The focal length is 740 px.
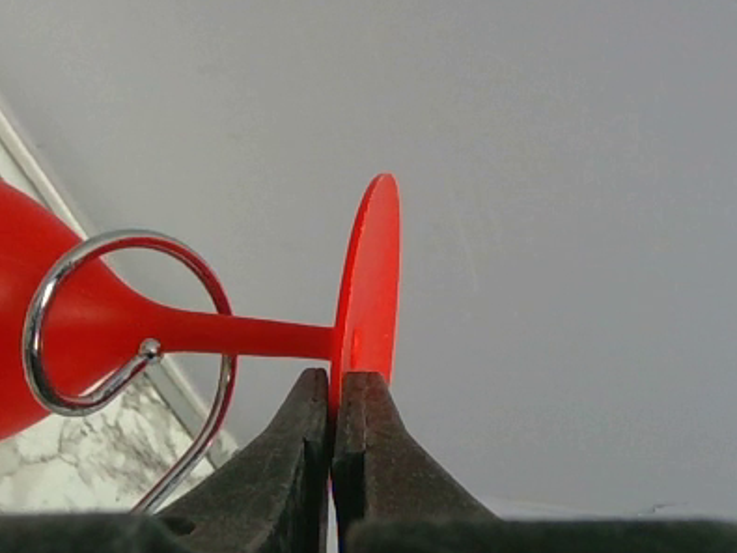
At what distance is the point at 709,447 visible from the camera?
51.3cm

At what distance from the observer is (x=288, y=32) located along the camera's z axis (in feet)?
1.298

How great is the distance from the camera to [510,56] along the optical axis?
1.195 ft

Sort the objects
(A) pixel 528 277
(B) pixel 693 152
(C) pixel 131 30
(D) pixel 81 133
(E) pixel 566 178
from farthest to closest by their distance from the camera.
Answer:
(D) pixel 81 133
(A) pixel 528 277
(C) pixel 131 30
(E) pixel 566 178
(B) pixel 693 152

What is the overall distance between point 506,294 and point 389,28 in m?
0.188

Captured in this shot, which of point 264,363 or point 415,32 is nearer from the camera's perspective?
point 415,32

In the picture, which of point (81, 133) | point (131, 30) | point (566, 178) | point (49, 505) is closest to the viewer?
point (566, 178)

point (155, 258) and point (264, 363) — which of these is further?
point (264, 363)

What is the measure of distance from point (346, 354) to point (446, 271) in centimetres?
35.1

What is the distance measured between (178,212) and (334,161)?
0.140 meters

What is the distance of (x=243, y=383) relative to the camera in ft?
2.177

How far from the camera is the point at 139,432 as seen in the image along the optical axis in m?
0.617

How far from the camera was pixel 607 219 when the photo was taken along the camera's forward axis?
1.349 feet

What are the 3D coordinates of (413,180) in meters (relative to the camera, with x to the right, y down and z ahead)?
(0.026, -0.057, 0.437)

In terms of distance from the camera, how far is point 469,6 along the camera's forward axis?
35.4 cm

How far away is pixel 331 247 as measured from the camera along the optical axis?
1.640 ft

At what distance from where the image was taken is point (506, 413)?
564mm

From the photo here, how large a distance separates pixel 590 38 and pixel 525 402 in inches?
11.36

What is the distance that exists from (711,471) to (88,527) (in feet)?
1.898

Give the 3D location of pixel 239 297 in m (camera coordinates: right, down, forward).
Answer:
(-0.100, 0.017, 0.570)

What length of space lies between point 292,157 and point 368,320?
0.315m

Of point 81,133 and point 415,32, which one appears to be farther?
point 81,133

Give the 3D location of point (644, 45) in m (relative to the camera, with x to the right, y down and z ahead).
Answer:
(0.128, -0.106, 0.339)
